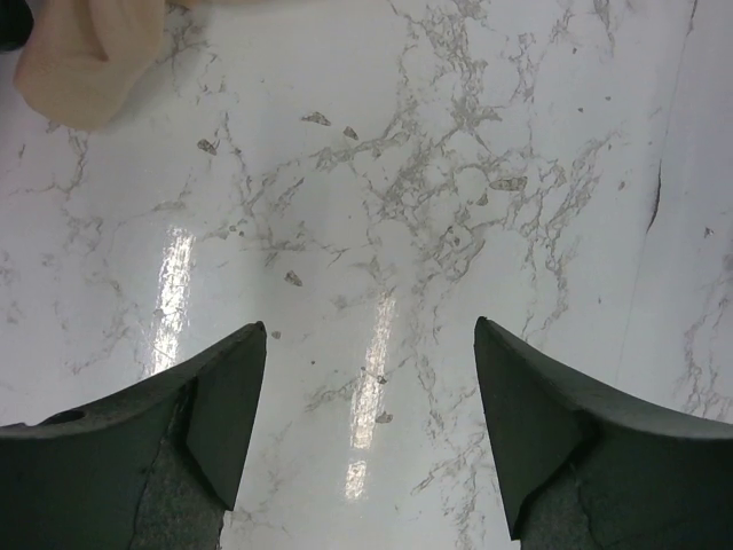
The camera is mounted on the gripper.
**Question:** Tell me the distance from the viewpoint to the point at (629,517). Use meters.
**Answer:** 0.062 m

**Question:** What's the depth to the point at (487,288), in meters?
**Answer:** 0.289 m

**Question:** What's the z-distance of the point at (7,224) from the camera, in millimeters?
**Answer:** 222 mm

